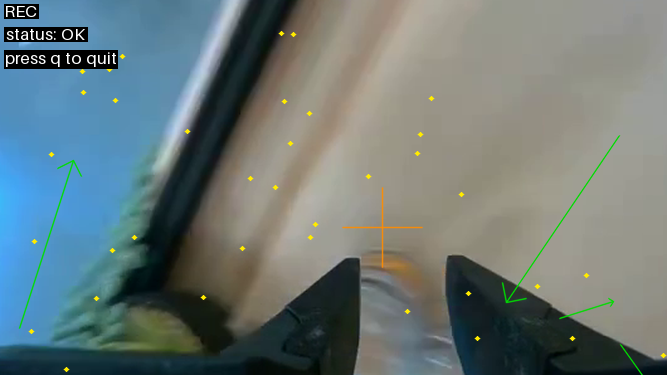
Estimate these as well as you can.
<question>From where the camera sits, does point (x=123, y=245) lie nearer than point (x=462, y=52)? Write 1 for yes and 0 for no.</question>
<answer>0</answer>
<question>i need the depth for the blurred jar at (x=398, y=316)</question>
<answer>18.6 cm.</answer>
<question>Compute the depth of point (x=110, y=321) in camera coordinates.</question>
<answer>22.5 cm.</answer>
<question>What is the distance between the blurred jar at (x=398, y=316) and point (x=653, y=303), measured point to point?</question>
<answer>10.7 cm.</answer>
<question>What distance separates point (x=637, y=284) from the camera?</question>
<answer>15.7 cm.</answer>
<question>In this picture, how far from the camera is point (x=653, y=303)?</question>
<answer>15.6 cm.</answer>
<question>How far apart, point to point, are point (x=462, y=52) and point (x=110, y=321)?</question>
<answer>22.4 cm.</answer>
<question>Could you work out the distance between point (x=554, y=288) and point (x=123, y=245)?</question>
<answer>23.8 cm.</answer>
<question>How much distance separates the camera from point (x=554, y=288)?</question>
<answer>16.8 cm.</answer>
